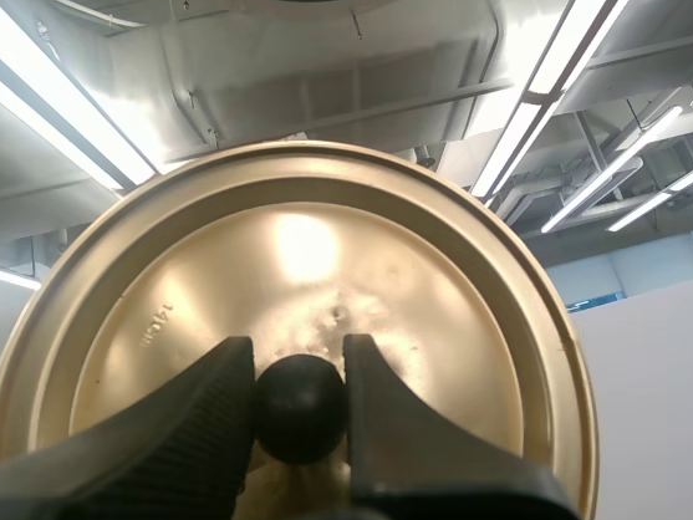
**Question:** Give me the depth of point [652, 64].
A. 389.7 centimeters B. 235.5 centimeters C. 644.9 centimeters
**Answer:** B

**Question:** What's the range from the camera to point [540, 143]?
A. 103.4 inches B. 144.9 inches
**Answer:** B

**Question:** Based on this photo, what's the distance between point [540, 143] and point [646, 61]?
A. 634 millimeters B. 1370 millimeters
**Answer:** B

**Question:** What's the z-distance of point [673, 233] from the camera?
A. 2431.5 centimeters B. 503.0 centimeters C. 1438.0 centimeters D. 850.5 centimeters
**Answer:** B

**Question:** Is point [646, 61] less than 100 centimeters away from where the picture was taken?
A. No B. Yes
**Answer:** A

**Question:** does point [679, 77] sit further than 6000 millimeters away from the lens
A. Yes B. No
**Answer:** B

